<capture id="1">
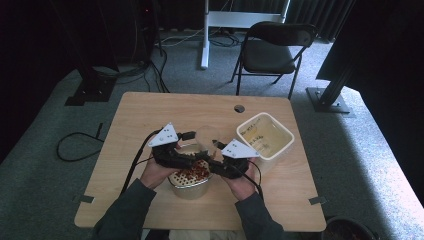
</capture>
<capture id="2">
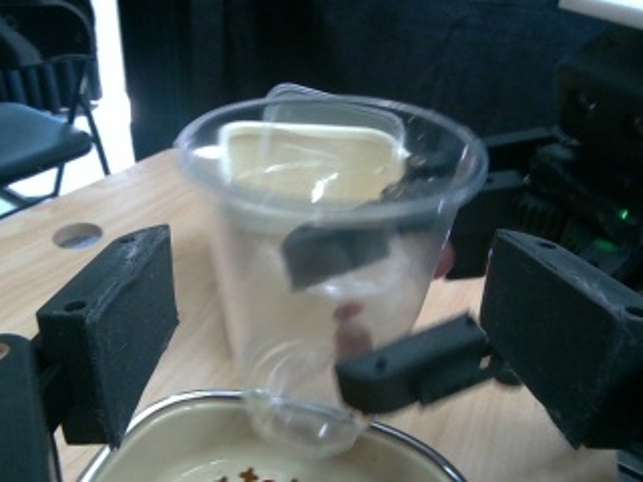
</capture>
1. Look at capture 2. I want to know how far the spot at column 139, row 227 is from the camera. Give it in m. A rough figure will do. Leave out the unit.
0.47
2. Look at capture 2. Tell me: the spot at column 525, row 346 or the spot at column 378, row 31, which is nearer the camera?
spot at column 525, row 346
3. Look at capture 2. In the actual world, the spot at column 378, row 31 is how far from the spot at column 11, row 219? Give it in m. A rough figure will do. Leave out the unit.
1.13
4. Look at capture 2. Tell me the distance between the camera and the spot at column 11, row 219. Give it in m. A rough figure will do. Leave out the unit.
0.45
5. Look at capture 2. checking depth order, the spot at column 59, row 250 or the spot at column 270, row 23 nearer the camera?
spot at column 59, row 250
